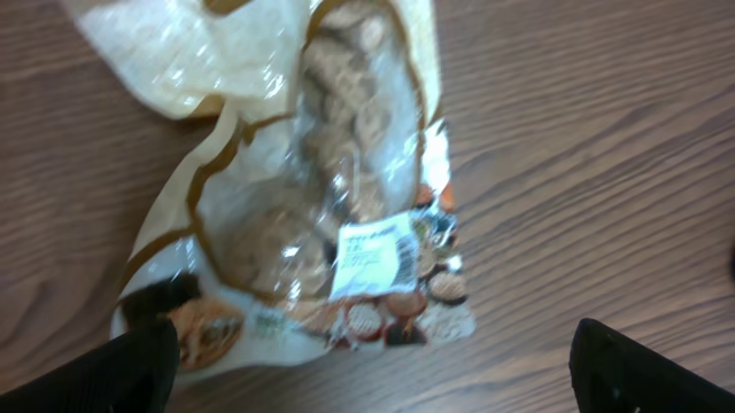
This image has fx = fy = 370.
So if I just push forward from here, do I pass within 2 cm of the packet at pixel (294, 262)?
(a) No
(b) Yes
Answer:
a
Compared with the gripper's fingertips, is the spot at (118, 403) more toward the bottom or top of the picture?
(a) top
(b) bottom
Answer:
b
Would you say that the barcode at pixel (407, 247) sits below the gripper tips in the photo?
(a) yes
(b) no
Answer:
b
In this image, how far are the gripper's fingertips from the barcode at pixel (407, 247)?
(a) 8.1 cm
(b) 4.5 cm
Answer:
a
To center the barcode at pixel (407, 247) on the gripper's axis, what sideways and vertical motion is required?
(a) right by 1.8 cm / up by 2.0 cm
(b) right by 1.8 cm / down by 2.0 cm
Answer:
b
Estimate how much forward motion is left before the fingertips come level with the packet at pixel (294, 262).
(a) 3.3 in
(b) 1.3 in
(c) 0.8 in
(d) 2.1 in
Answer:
d
